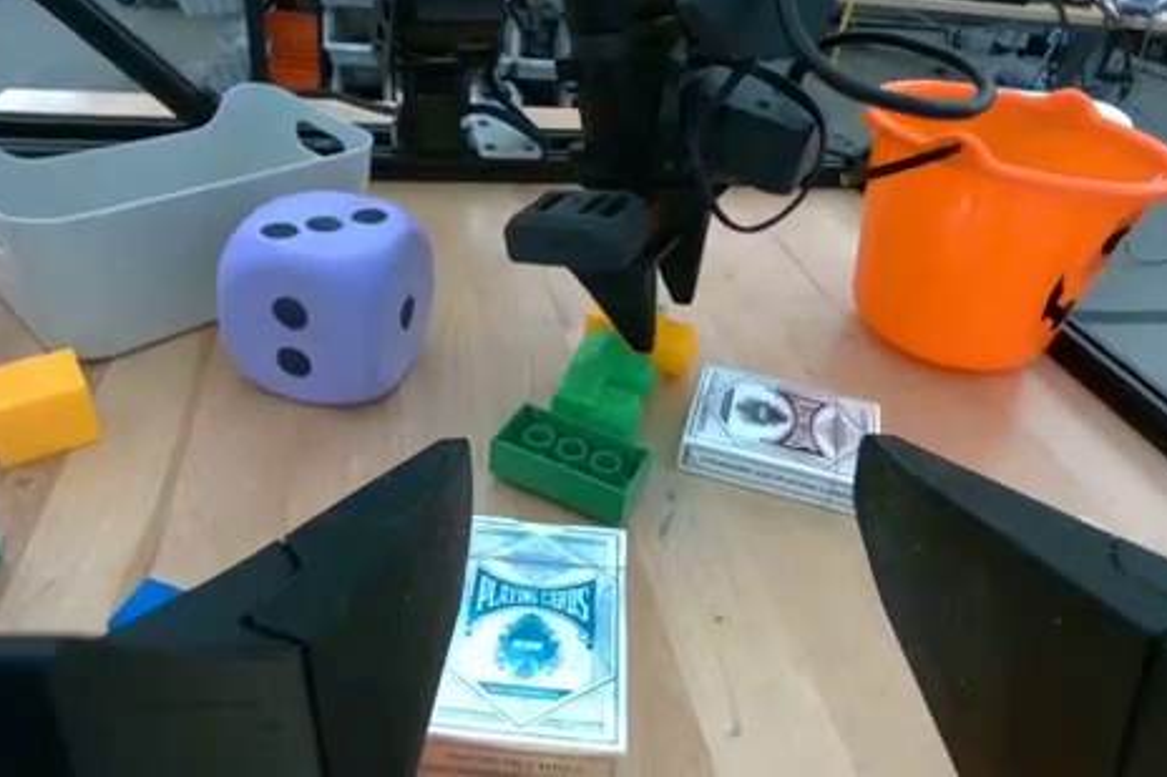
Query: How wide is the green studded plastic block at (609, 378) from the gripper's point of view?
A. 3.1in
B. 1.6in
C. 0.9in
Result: B. 1.6in
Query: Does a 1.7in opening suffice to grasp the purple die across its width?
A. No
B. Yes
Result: A. No
